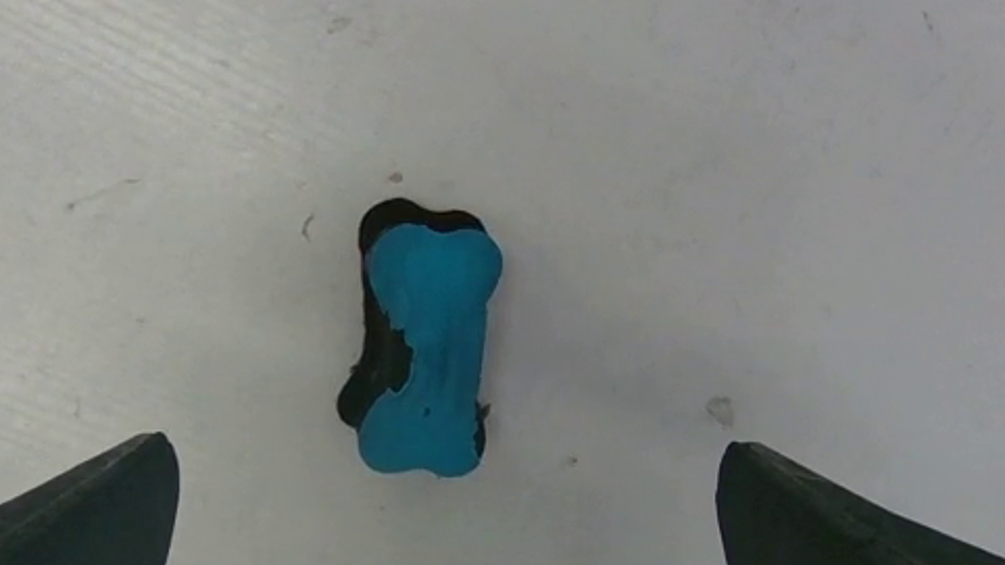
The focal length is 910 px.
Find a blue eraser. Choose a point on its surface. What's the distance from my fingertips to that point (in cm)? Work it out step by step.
Where the fingertips would meet: pixel (443, 454), depth ≈ 14.9 cm
Blue eraser: pixel (411, 407), depth ≈ 25.7 cm
Forward = object depth − fingertip depth = 25.7 − 14.9 = 10.8 cm
Right of the fingertips ≈ -1.1 cm
Down from the fingertips ≈ 0.0 cm
Total distance = √(forward² + right² + down²) = √(10.8² + (-1.1)² + 0.0²) = 10.9 cm
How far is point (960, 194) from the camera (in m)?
0.299
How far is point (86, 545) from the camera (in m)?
0.113
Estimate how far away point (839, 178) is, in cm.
29.1
